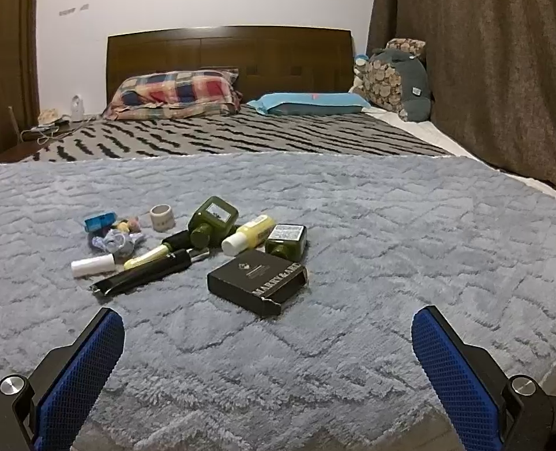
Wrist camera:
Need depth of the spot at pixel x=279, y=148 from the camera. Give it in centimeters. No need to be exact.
The spot at pixel x=279, y=148 has a depth from the camera of 98 cm.

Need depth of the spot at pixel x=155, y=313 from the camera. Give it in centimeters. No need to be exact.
The spot at pixel x=155, y=313 has a depth from the camera of 31 cm.

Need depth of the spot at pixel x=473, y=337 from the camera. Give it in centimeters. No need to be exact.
The spot at pixel x=473, y=337 has a depth from the camera of 29 cm.

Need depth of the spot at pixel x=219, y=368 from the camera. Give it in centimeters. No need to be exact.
The spot at pixel x=219, y=368 has a depth from the camera of 27 cm.

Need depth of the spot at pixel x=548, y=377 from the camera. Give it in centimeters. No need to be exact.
The spot at pixel x=548, y=377 has a depth from the camera of 27 cm.

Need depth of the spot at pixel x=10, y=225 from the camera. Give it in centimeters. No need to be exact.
The spot at pixel x=10, y=225 has a depth from the camera of 47 cm.

